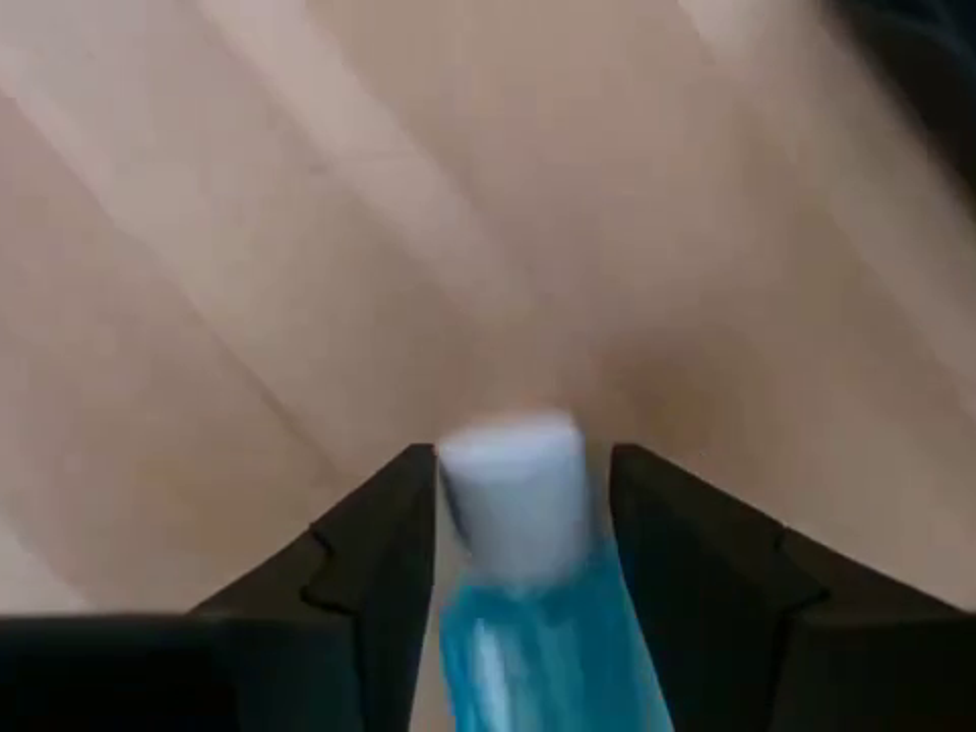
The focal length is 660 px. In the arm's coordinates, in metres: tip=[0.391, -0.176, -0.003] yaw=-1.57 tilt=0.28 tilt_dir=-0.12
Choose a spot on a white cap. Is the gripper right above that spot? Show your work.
White cap: at (509, 460)
Spot straight below the gripper: (532, 472)
Gap right in the image ≈ -0.004 m
Gap up in the image ≈ 0.003 m
Image right, in the arm's axes = (cos(yaw), sin(yaw)) = (cos(-1.57), sin(-1.57)) = (0.001, -1.000)
Image up, in the arm's axes = (-sin(yaw), cos(yaw)) = (1.000, 0.001)
Move = gap right × image right + gap up × image up = -0.004 × (0.001, -1.000) + 0.003 × (1.000, 0.001) = (0.003, 0.004) m
New position = tip + move = (0.391, -0.176) + (0.003, 0.004) = (0.394, -0.172) m
Length of the move = √(0.003² + 0.004²) = 0.005 m
Lined up (within 0.02 m)? 0.005 < 0.02, so yes
